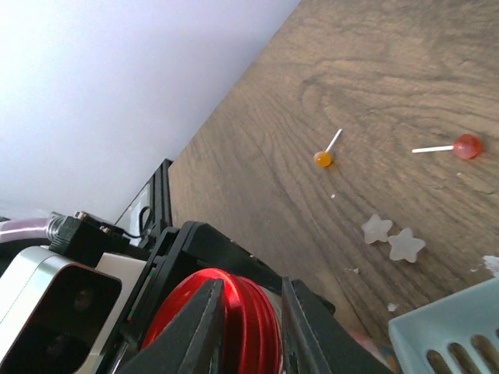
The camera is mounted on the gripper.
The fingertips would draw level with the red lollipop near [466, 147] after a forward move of 4.1 in.
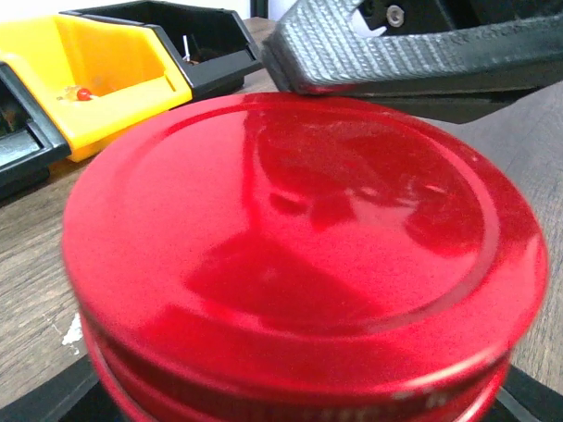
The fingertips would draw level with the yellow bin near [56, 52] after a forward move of 13.7 in.
